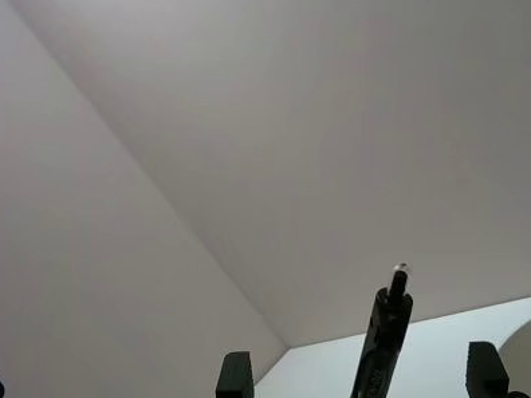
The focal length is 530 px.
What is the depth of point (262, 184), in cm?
79.3
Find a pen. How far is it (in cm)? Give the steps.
Position in the image: (376, 349)
Edge pixels: (358, 363), (393, 372)
Size in pixels = √((393 - 358)² + (372 - 363)²) = 36 px
Physical size ≈ 1.2 cm
Depth = focal length × physical size / size in pixels = 530 × 1.2 / 36 = 17.7 cm
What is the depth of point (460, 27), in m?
0.490
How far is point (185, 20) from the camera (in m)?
0.682
